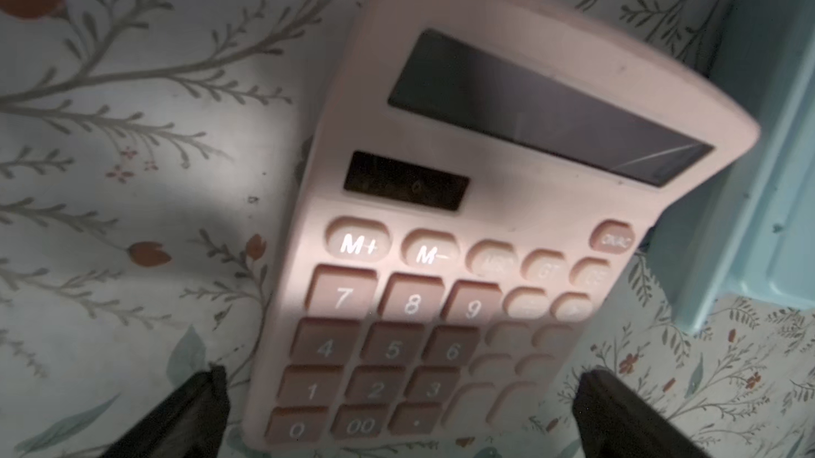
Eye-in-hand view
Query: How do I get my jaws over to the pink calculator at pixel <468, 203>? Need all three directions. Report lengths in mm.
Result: 20 millimetres to the right, 37 millimetres up, 25 millimetres forward.
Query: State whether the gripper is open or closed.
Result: The gripper is open, with its two dark fingertips set well apart.
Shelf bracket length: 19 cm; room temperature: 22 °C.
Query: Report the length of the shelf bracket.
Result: 19 cm
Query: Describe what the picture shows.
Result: A pink calculator lies on a pale surface patterned with leaves and flowers, beside part of a light blue plastic object, with two dark gripper fingertips at the bottom edge.
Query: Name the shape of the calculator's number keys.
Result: Rounded squares or rectangles
